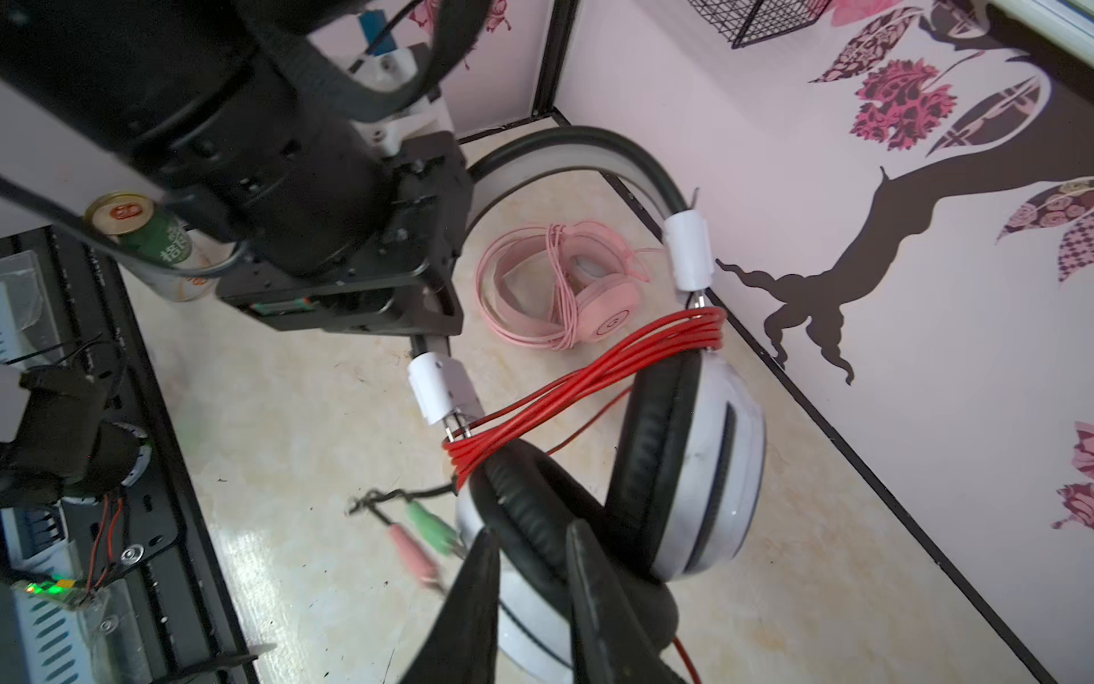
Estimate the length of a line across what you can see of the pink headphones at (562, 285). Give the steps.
Physical size ~ 17.3 cm
Endpoints: (555, 223), (570, 349)
Size in the image = sqrt((570 - 555)**2 + (349 - 223)**2) = 127 px
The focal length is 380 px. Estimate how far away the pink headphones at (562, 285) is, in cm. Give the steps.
Distance = focal length * physical size / size in the image = 380 * 17.3 / 127 = 51.8 cm
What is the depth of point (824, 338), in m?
0.566
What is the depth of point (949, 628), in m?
0.480
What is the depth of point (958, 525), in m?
0.523
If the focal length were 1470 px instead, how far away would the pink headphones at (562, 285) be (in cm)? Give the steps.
Distance = focal length * physical size / size in the image = 1470 * 17.3 / 127 = 200.2 cm
